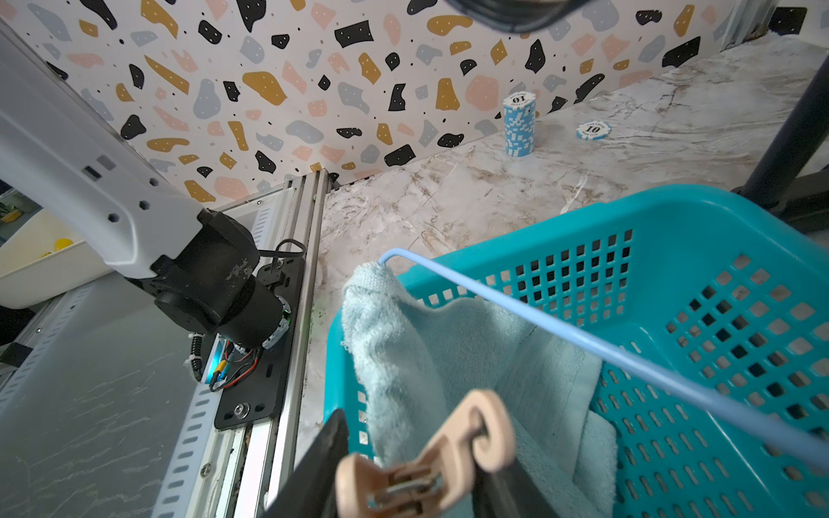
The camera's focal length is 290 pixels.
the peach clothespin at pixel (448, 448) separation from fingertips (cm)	3.2
